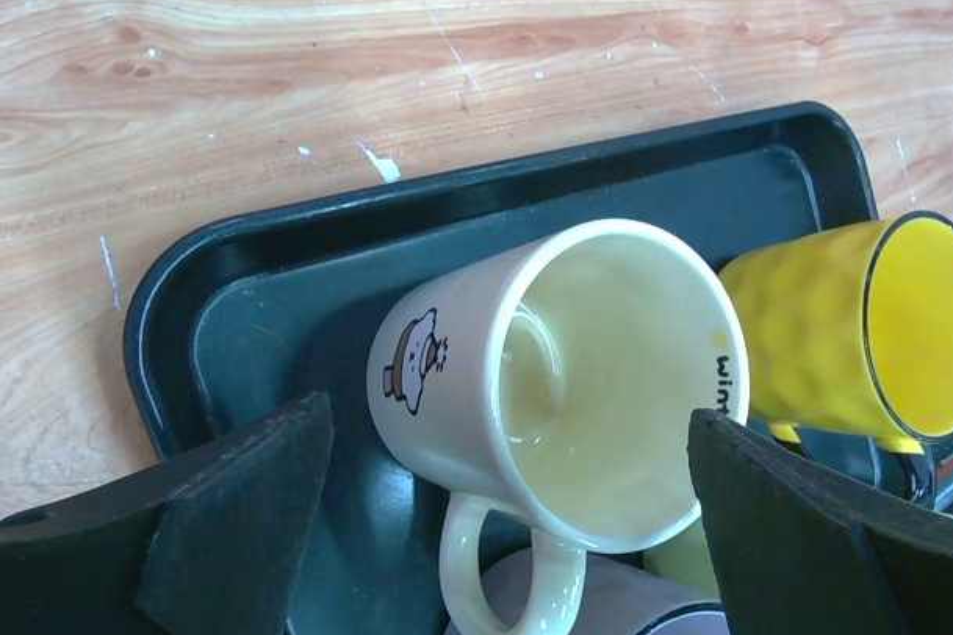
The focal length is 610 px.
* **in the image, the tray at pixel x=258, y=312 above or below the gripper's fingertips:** above
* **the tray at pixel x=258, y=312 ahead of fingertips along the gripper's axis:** 49 mm
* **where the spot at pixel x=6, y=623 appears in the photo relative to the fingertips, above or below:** below
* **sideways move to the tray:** left: 81 mm
